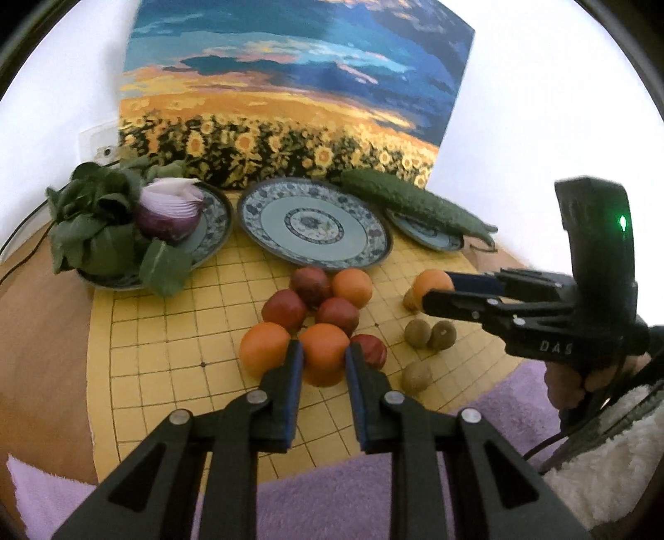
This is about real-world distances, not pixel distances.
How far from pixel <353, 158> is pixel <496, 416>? Straight-line distance, pixel <496, 416> to pixel <353, 158>: 14.5 inches.
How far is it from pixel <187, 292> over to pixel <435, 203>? A straight line from pixel <187, 292> to pixel <435, 203> would be 13.1 inches long.
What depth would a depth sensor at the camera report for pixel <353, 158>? By my estimate, pixel <353, 158> is 13.5 inches from the camera.
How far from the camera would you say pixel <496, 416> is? The distance between the lens and pixel <496, 416> is 6.5 inches.
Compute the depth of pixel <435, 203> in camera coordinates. From where the picture was taken, pixel <435, 203> is about 12.9 inches away.
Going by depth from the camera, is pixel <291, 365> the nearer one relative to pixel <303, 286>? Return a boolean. True
